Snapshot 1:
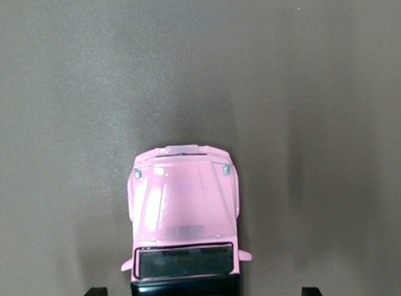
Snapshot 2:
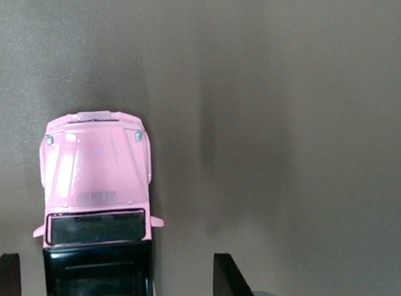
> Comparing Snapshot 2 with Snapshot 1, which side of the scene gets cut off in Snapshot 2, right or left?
left
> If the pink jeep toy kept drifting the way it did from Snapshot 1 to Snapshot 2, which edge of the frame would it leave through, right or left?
left
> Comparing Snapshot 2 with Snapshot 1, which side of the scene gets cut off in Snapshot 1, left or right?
right
